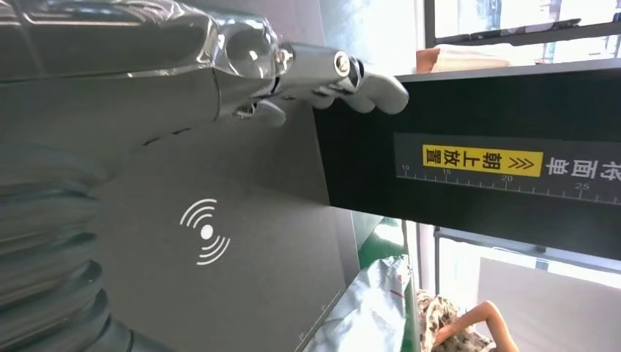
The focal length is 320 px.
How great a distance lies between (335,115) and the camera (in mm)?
300

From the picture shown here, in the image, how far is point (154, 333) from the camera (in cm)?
20.4

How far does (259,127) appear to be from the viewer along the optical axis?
0.837 feet
